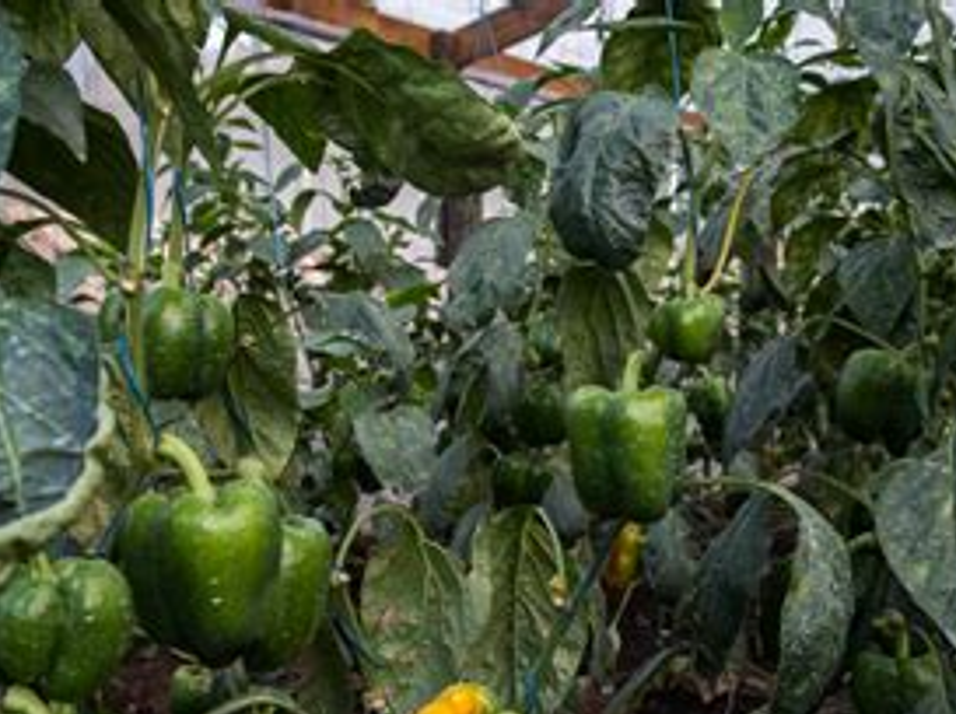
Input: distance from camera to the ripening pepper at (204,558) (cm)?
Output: The depth is 99.0 cm.
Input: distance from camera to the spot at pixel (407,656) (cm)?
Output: The depth is 135.7 cm.
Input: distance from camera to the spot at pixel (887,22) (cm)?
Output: The depth is 126.9 cm.
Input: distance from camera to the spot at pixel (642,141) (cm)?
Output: The depth is 117.5 cm.
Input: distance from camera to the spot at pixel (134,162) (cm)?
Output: The depth is 112.9 cm.
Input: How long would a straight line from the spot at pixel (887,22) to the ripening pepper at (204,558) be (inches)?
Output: It's about 20.4 in.
